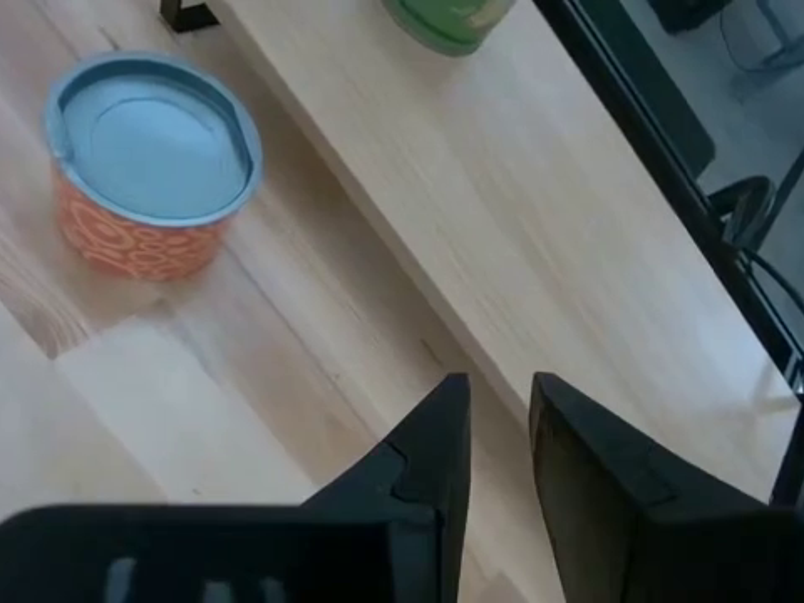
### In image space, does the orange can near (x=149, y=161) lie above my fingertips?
yes

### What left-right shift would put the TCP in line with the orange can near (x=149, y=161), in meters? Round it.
left 0.11 meters

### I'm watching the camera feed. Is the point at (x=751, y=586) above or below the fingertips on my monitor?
below

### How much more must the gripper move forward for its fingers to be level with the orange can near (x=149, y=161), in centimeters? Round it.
about 9 centimeters

